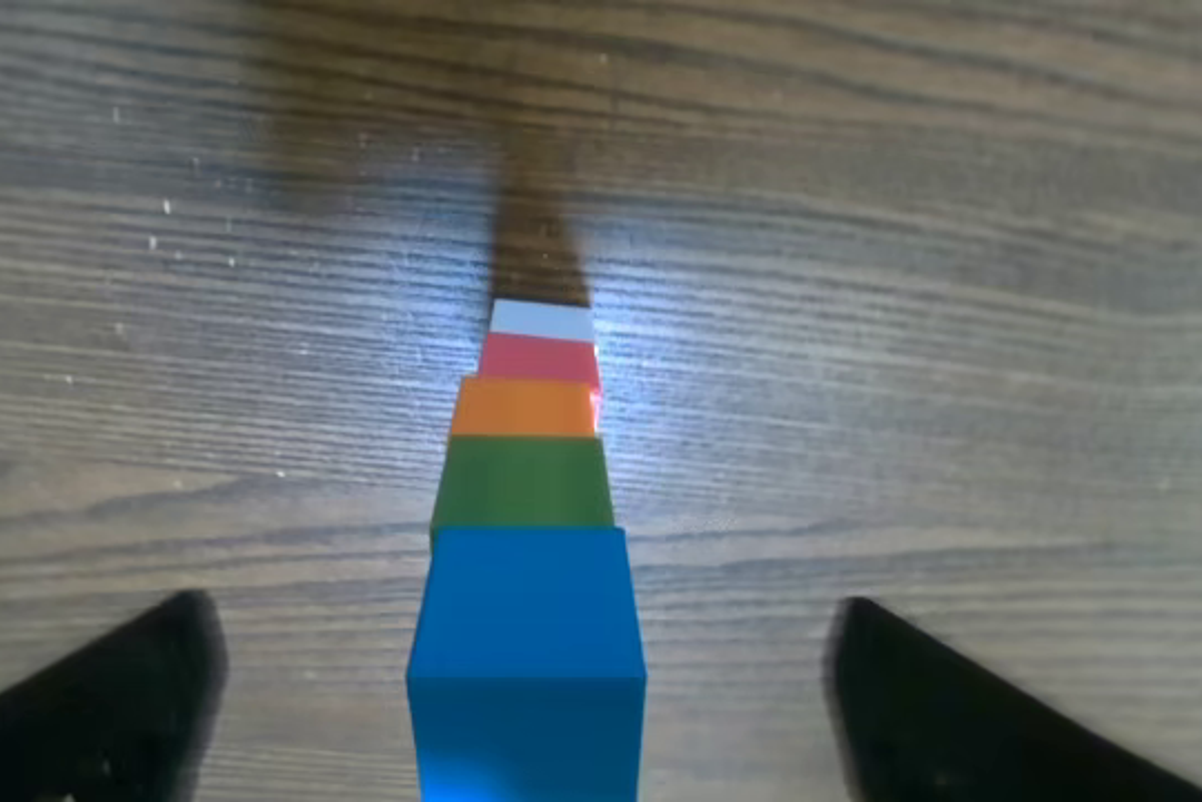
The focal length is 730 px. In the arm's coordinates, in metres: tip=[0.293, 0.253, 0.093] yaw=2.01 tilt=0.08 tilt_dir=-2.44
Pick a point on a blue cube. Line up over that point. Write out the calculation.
Blue cube: pixel (515, 569)
Spot straight below the gripper: (523, 592)
Gap right in the picture ≈ -0.001 m
Gap up in the picture ≈ 0.003 m
Picture right, in the arm's axes = (cos(yaw), sin(yaw)) = (cos(2.01), sin(2.01)) = (-0.425, 0.905)
Picture up, in the arm's axes = (-sin(yaw), cos(yaw)) = (-0.905, -0.425)
Move = gap right × picture right + gap up × picture up = -0.001 × (-0.425, 0.905) + 0.003 × (-0.905, -0.425) = (-0.002, -0.002) m
Target = tip + move = (0.293, 0.253) + (-0.002, -0.002) = (0.291, 0.251) m
Distance to move = √((-0.002)² + (-0.002)²) = 0.003 m
Lined up before the move (within 0.02 m)? 0.003 < 0.02, so yes
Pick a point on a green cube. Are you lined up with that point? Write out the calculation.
Green cube: pixel (519, 480)
Spot straight below the gripper: (523, 592)
Gap right in the picture ≈ -0.001 m
Gap up in the picture ≈ 0.007 m
Picture right, in the arm's axes = (cos(yaw), sin(yaw)) = (cos(2.01), sin(2.01)) = (-0.425, 0.905)
Picture up, in the arm's axes = (-sin(yaw), cos(yaw)) = (-0.905, -0.425)
Move = gap right × picture right + gap up × picture up = -0.001 × (-0.425, 0.905) + 0.007 × (-0.905, -0.425) = (-0.006, -0.004) m
Target = tip + move = (0.293, 0.253) + (-0.006, -0.004) = (0.287, 0.249) m
Distance to move = √((-0.006)² + (-0.004)²) = 0.007 m
Lined up (within 0.02 m)? 0.007 < 0.02, so yes
